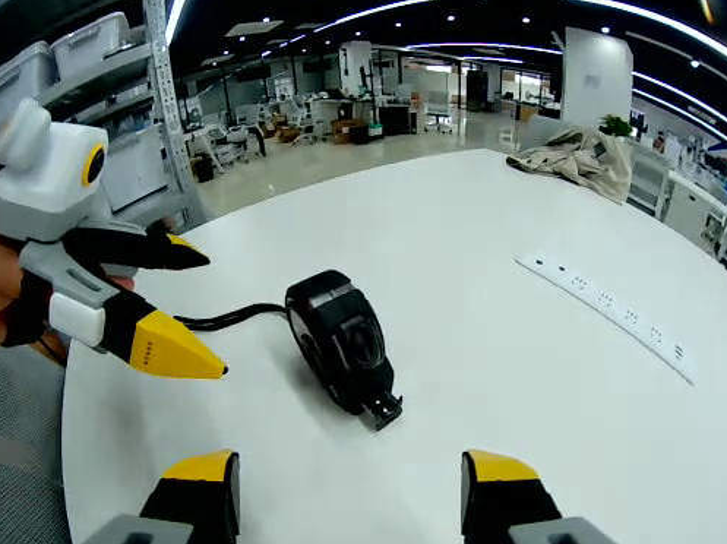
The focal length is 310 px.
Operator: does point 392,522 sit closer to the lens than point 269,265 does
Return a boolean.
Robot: True
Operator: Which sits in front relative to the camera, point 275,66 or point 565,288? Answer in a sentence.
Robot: Point 565,288 sits closer.
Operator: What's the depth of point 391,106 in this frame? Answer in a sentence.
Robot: The camera is 475.8 cm from point 391,106.
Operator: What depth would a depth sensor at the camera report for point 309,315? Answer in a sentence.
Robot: Its depth is about 19.6 cm.
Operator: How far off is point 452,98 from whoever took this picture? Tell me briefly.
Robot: Somewhere near 529.9 cm.
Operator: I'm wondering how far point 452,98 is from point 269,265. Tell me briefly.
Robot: Roughly 631.0 cm in a straight line.
